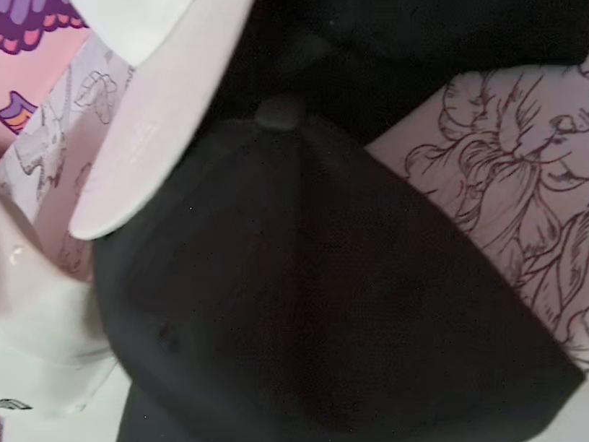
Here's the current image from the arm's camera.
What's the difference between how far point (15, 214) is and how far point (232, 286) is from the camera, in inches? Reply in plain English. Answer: Depth difference is 5.1 inches.
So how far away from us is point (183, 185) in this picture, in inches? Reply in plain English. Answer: Estimated at 6.2 inches.
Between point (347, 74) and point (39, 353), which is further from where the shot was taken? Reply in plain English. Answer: Point (39, 353) is further.
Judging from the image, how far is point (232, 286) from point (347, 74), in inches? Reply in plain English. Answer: Close to 4.2 inches.
